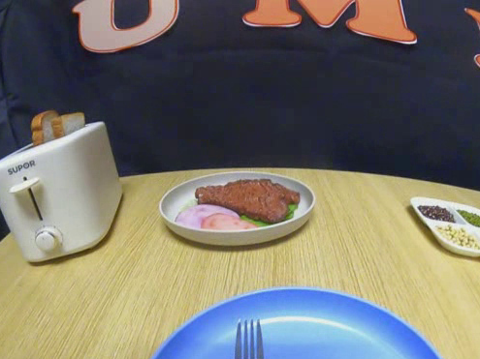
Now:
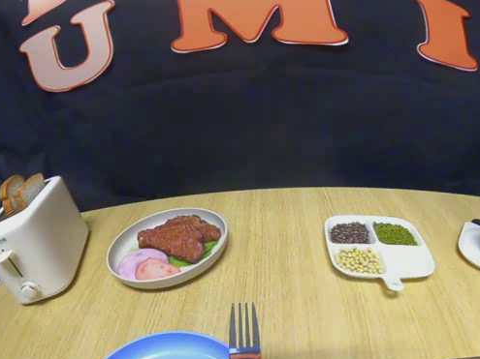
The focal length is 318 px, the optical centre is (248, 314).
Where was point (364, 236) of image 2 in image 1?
[450, 218]
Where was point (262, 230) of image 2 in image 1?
[342, 204]
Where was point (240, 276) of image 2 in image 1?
[336, 242]
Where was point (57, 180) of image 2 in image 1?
[99, 124]
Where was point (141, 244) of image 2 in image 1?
[201, 200]
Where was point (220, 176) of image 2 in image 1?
[272, 156]
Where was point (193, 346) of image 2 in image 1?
[314, 311]
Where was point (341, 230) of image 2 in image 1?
[428, 210]
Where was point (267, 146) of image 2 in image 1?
[327, 129]
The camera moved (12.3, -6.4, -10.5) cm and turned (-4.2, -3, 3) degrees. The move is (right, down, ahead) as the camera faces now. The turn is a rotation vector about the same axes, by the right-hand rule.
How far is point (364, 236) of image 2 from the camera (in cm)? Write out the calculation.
Same point in image 1: (450, 218)
Lens distortion: too large to triangulate
Depth ≈ 44.2 cm
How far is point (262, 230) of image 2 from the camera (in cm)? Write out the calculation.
Same point in image 1: (342, 204)
Lens distortion: too large to triangulate
Depth ≈ 50.5 cm
